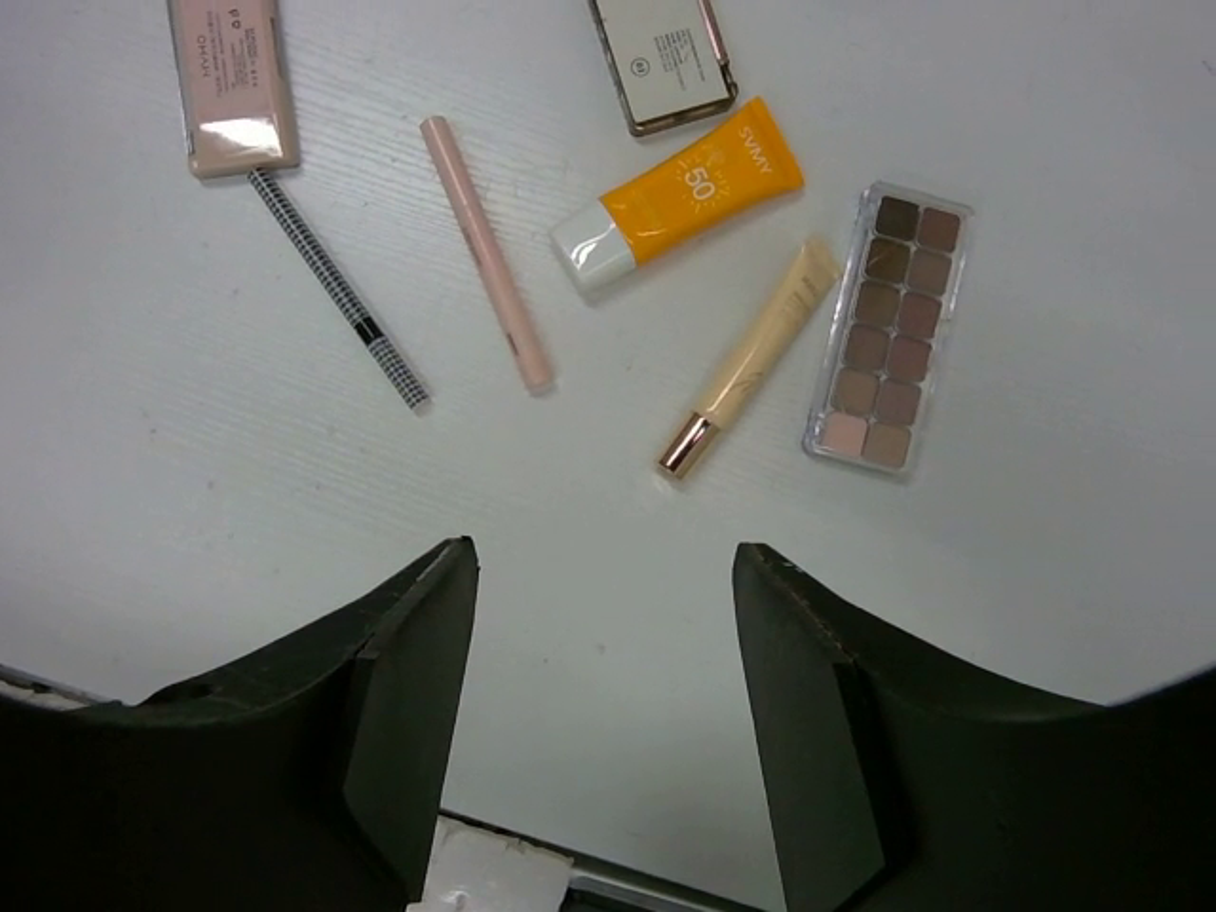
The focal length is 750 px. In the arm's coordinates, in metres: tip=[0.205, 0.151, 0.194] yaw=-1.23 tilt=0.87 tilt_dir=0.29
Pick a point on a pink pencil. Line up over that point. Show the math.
Pink pencil: at (485, 247)
Going straight down, the gripper lands at: (587, 505)
Error right in the picture ≈ -0.045 m
Error up in the picture ≈ 0.116 m
Picture right, in the arm's axes = (cos(yaw), sin(yaw)) = (cos(-1.23), sin(-1.23)) = (0.334, -0.942)
Picture up, in the arm's axes = (-sin(yaw), cos(yaw)) = (0.942, 0.334)
Move = error right × picture right + error up × picture up = -0.045 × (0.334, -0.942) + 0.116 × (0.942, 0.334) = (0.094, 0.081) m
Target = tip + move = (0.205, 0.151) + (0.094, 0.081) = (0.299, 0.232) m
Length of the move = √(0.094² + 0.081²) = 0.124 m
Already lined up (within 0.02 m)? 0.124 ≥ 0.02, so no
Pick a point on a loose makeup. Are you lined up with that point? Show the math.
Loose makeup: at (888, 323)
Going straight down, the gripper lands at: (587, 505)
Error right in the picture ≈ 0.139 m
Error up in the picture ≈ 0.082 m
Picture right, in the arm's axes = (cos(yaw), sin(yaw)) = (cos(-1.23), sin(-1.23)) = (0.334, -0.942)
Picture up, in the arm's axes = (-sin(yaw), cos(yaw)) = (0.942, 0.334)
Move = error right × picture right + error up × picture up = 0.139 × (0.334, -0.942) + 0.082 × (0.942, 0.334) = (0.124, -0.104) m
Target = tip + move = (0.205, 0.151) + (0.124, -0.104) = (0.329, 0.047) m
Length of the move = √(0.124² + (-0.104)²) = 0.162 m
Lined up (within 0.02 m)? 0.162 ≥ 0.02, so no
